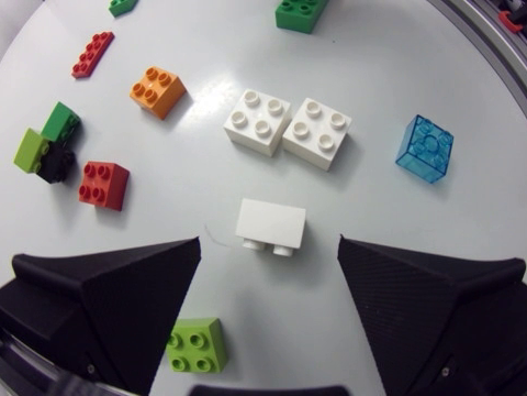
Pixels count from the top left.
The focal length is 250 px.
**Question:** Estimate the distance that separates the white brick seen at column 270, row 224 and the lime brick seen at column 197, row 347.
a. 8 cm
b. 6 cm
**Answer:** a

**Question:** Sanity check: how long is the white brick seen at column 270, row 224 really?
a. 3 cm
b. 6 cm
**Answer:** a

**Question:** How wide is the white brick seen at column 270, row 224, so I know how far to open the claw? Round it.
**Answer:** 2 cm

